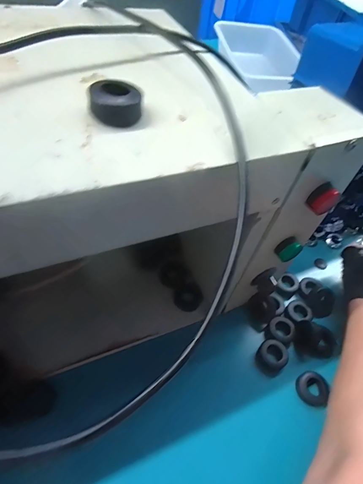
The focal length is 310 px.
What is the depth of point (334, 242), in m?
0.536
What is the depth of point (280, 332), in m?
0.418
